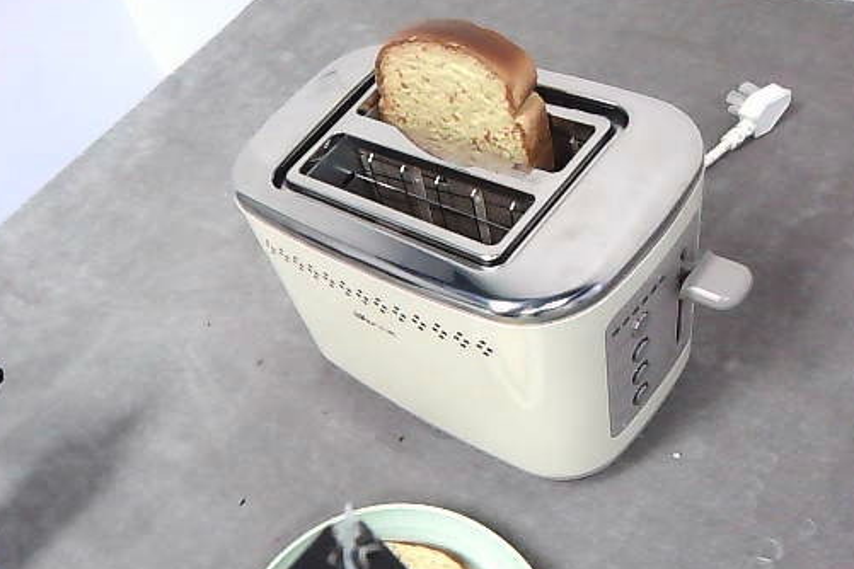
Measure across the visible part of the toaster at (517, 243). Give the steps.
True span ≈ 29.2 cm
Opposite edges: (295, 95), (688, 357)
Apparent span = √((688 - 295)² + (357 - 95)²) = 472 px
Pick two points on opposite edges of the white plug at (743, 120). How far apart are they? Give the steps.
True span ≈ 3.9 cm
Opposite edges: (728, 95), (753, 137)
Apparent span = √((753 - 728)² + (137 - 95)²) = 49 px
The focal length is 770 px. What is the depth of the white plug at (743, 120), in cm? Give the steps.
Depth = focal length × true span / apparent span = 770 × 3.9 / 49 = 61.3 cm
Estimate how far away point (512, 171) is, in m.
0.41
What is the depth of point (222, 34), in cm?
95.1
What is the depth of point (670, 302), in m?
0.40
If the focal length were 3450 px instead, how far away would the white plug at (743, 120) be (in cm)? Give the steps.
Depth = focal length × true span / apparent span = 3450 × 3.9 / 49 = 274.6 cm
